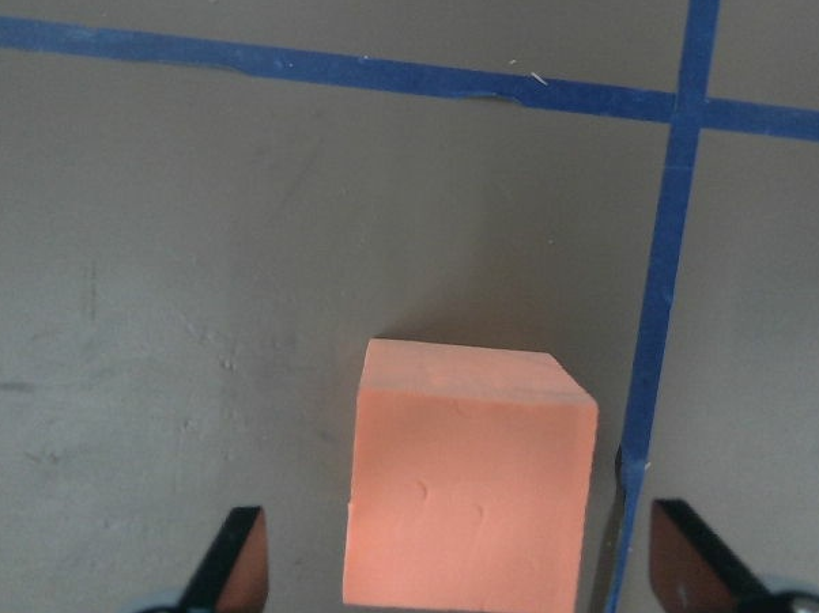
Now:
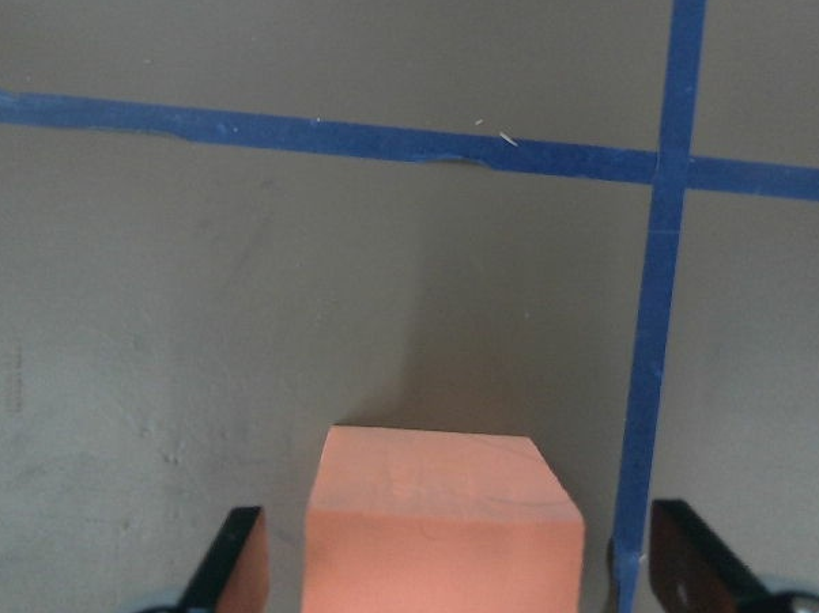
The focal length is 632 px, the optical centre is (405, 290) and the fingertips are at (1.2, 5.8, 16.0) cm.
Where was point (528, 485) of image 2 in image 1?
[549, 381]
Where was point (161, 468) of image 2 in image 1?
[218, 372]
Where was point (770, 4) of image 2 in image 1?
out of view
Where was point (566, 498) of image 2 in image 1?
[582, 391]
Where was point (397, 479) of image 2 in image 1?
[434, 373]
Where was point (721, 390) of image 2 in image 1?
[725, 316]
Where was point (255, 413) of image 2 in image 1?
[302, 326]
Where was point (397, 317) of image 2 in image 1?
[433, 241]
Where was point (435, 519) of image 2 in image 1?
[469, 399]
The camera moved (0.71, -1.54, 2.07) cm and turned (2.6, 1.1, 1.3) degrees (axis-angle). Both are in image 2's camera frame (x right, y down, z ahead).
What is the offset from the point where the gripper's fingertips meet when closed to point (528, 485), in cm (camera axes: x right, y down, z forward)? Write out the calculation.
Same point in image 1: (549, 381)
Lens distortion: small
Corrected for the turn = (549, 381) rotated by (-2.6, -1.1, -1.3) degrees = (540, 407)
Disparity in y = 407 - 485 = -78 px
Pixels from centre = 407 - 290 = 117 px
Depth = (focal length * move down - pixels from centre * move ahead) / disparity = (632 * (-1.54) - 117 * 2.07) / (-78) = (-973.28 - 242.19) / (-78) = -1215.47 / (-78) = 15.6 cm
Right of the camera = (x - centre x) * depth / focal length = (528 - 405) * 15.6 / 632 = 3.0 cm
Down from the camera = (y - centre y) * depth / focal length = (485 - 290) * 15.6 / 632 = 4.8 cm
From the fingertips = (right, down, depth) - fingertips = (3.0, 4.8, 15.6) - (1.2, 5.8, 16.0) = (1.8, -1.0, -0.4) cm
Is that point where the fingertips would close? yes
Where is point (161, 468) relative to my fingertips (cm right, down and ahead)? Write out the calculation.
Same point in image 1: (218, 372)
Lens distortion: small
Corrected for the turn = (218, 372) rotated by (-2.6, -1.1, -1.3) degrees = (206, 406)
Disparity in y = 406 - 468 = -62 px
Pixels from centre = 406 - 290 = 116 px
Depth = (focal length * move down - pixels from centre * move ahead) / disparity = (632 * (-1.54) - 116 * 2.07) / (-62) = (-973.28 - 240.12) / (-62) = -1213.4 / (-62) = 19.6 cm
Right of the camera = (x - centre x) * depth / focal length = (161 - 405) * 19.6 / 632 = -7.6 cm
Down from the camera = (y - centre y) * depth / focal length = (468 - 290) * 19.6 / 632 = 5.5 cm
From the fingertips = (right, down, depth) - fingertips = (-7.6, 5.5, 19.6) - (1.2, 5.8, 16.0) = (-8.8, -0.3, 3.6) cm
Is that point where the fingertips would close? no
